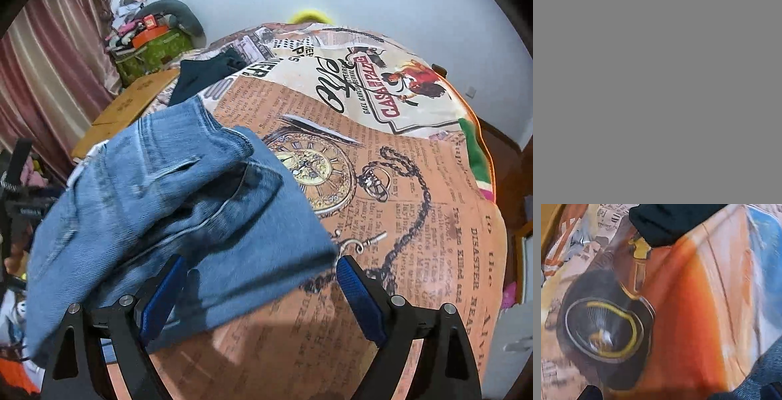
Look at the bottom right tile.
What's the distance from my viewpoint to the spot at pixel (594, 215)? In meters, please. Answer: about 0.314 m
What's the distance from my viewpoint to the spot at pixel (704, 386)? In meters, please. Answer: about 0.114 m
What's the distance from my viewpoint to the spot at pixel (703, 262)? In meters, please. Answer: about 0.180 m
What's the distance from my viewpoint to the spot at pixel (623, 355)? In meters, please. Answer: about 0.197 m
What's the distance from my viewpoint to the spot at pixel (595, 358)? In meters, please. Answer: about 0.201 m
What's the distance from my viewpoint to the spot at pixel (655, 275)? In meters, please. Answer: about 0.237 m
